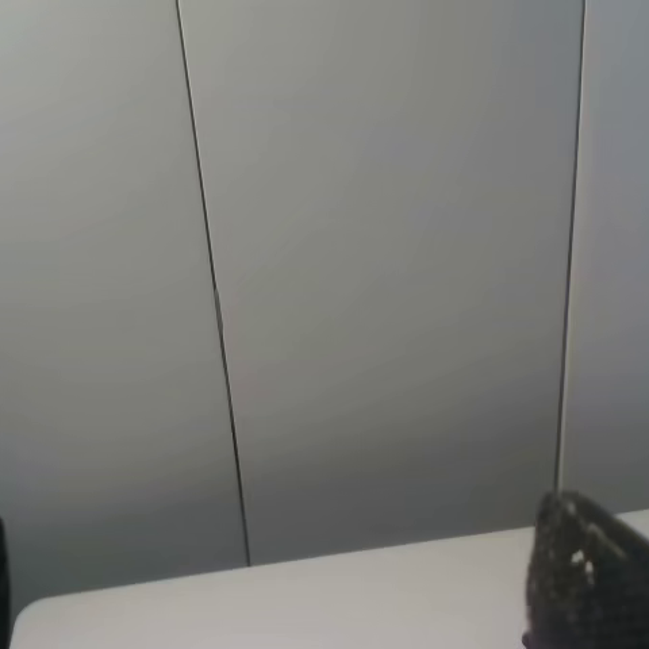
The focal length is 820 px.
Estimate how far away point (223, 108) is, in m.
0.76
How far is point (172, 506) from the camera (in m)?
0.96
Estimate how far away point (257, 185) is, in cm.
79.3
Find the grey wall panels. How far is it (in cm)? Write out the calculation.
Position in the image: (367, 271)
Edge pixels: (218, 281), (564, 281)
Apparent span = 564 - 218 = 346 px
Actual span ~ 36.2 cm
Depth = focal length * actual span / apparent span = 820 * 36.2 / 346 = 85.8 cm
